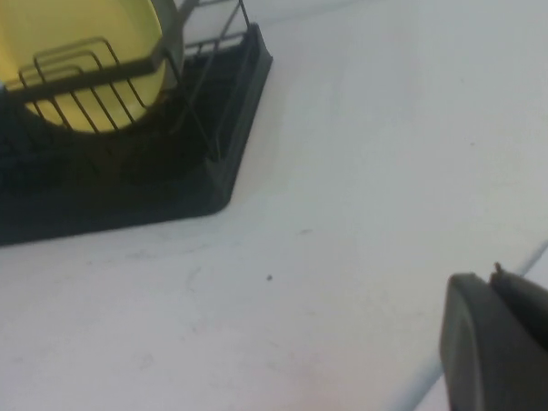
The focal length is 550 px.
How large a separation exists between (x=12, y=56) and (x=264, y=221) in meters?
0.33

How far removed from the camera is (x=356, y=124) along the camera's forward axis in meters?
0.47

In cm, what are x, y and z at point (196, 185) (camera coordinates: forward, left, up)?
(41.7, 5.9, 1.5)

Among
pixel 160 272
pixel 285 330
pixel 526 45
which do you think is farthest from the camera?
pixel 526 45

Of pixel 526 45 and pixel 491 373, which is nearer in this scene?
pixel 491 373

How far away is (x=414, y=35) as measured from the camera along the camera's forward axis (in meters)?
0.58

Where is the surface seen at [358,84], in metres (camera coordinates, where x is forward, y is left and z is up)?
(0.533, -0.082, 0.118)

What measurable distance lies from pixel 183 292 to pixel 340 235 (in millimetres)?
113

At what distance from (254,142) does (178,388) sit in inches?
10.00

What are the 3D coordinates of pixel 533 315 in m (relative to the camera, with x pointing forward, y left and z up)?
(0.094, -0.044, -0.019)

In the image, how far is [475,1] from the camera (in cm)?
60.5

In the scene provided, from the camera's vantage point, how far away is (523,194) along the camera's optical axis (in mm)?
348

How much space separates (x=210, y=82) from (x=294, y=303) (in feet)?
0.95

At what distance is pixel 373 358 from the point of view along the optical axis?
0.940ft

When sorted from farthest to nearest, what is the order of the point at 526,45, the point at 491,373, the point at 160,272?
the point at 526,45 > the point at 160,272 > the point at 491,373

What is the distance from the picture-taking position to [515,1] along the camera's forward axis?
575 mm

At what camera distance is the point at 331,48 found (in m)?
0.62

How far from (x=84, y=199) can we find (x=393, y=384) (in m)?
0.29

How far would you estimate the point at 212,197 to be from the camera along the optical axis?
42.3cm

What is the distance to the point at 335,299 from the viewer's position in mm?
325

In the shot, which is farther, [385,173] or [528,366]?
[385,173]

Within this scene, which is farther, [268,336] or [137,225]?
[137,225]

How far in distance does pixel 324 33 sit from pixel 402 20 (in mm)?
93
